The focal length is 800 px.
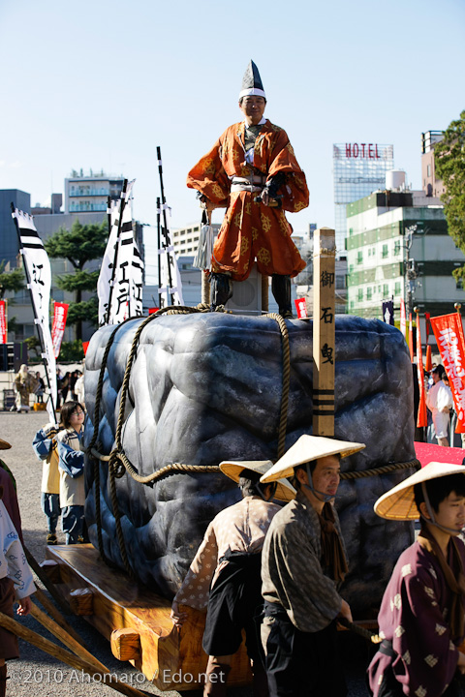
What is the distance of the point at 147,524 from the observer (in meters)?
4.77

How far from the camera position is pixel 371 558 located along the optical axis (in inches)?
179

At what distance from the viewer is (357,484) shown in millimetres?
4535

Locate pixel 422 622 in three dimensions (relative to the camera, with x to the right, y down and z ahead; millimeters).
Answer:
(598, 863, 2506)

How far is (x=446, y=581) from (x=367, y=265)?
55.6 metres

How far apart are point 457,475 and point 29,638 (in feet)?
7.14

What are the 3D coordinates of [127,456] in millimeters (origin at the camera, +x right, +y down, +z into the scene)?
(-684, 703, 5195)

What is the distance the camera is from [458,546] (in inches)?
108

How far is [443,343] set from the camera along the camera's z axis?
37.6ft

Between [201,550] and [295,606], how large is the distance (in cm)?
99

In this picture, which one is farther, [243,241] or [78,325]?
[78,325]

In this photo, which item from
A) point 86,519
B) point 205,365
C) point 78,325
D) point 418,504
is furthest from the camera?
point 78,325

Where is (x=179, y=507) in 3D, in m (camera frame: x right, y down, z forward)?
(-0.28, 0.86, 4.29)

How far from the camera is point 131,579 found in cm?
511

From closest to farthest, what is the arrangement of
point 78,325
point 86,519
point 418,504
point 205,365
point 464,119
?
point 418,504 → point 205,365 → point 86,519 → point 464,119 → point 78,325

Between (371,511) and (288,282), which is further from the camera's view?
(288,282)

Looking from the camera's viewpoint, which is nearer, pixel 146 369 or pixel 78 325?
pixel 146 369

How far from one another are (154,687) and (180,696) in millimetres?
202

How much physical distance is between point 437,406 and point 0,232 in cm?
5848

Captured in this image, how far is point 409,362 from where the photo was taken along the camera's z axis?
4.88 meters

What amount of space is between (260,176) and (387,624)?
3.72 meters

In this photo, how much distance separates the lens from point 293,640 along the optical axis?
9.80 ft

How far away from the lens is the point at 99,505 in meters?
5.81
